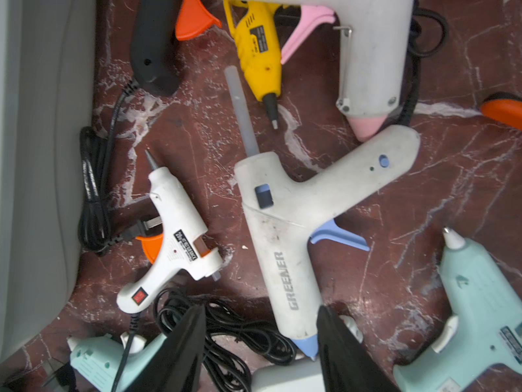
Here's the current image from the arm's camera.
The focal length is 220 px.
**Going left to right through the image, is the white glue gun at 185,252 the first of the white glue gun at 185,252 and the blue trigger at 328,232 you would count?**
Yes

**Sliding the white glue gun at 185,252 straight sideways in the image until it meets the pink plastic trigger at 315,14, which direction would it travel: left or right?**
Right

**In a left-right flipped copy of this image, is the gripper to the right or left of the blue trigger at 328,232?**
Right

